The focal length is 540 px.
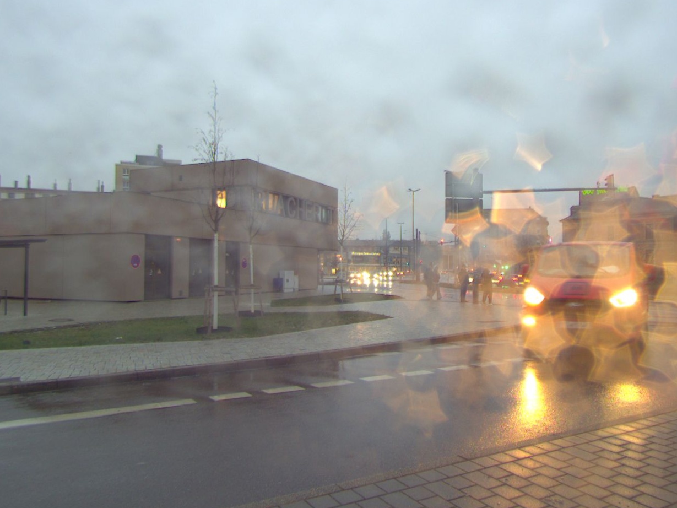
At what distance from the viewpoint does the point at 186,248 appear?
1035 inches

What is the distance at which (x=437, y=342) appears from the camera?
34.1 feet

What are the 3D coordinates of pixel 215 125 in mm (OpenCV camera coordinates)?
(-3062, -3057, 13427)

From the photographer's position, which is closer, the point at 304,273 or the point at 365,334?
the point at 365,334

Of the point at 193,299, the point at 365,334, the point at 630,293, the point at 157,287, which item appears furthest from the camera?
the point at 157,287

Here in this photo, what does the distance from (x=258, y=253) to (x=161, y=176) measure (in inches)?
310

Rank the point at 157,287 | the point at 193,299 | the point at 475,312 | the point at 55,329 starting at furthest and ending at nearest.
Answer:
the point at 157,287, the point at 193,299, the point at 475,312, the point at 55,329

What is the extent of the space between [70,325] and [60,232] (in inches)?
408

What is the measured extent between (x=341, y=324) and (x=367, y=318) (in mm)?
2104

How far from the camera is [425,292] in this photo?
28.5m

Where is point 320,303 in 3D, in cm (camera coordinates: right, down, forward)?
(-73, 190, 2173)

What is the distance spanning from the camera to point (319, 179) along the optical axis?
40.4 m

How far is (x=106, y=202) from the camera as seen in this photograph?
23.1 meters

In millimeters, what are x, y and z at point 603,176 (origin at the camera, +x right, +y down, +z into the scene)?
(13863, -3905, 28634)

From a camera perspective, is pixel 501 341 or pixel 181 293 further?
pixel 181 293

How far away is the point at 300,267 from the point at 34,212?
56.4ft

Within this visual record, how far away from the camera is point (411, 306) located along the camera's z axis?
66.7ft

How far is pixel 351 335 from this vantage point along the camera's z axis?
10916mm

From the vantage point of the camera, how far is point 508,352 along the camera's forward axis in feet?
31.4

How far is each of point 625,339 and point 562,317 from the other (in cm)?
102

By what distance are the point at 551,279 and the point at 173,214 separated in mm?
19753

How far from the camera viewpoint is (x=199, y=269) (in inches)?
1174

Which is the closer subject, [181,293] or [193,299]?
[193,299]
